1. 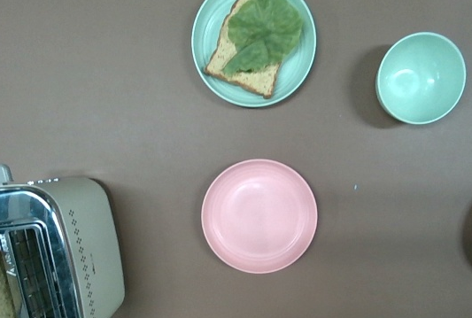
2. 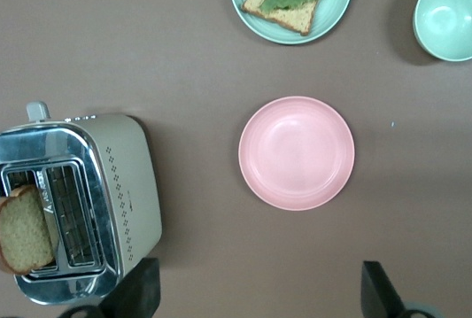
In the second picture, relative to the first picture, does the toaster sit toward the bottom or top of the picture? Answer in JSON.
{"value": "top"}
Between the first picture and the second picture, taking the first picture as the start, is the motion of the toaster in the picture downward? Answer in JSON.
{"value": "no"}
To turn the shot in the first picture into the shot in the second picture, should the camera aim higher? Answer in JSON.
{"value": "no"}
